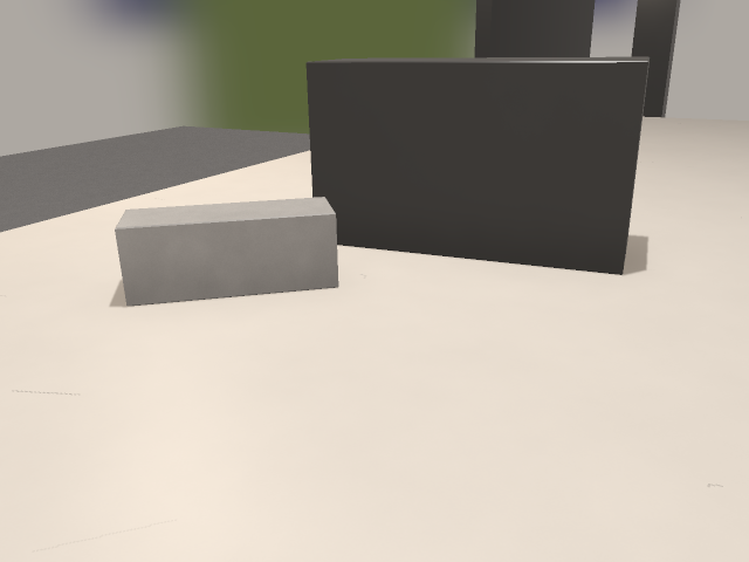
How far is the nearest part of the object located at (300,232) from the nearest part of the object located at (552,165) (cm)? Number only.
4
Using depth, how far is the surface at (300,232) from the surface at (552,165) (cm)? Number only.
17
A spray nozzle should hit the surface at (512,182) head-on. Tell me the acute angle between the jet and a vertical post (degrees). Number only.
90
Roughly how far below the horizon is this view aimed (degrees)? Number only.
20
